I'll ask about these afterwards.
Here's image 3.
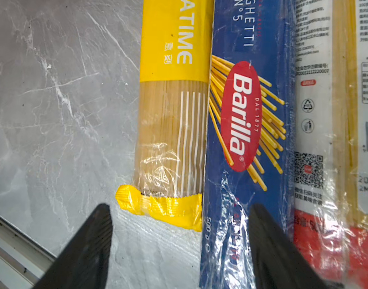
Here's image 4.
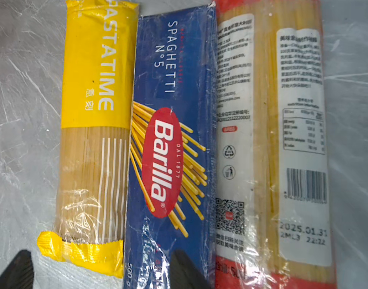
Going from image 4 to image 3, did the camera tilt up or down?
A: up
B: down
B
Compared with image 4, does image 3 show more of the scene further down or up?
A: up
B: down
B
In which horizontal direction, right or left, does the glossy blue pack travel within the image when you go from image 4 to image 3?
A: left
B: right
B
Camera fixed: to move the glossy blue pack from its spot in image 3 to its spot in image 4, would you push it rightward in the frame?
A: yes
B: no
B
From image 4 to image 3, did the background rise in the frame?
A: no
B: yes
B
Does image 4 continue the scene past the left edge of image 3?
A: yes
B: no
B
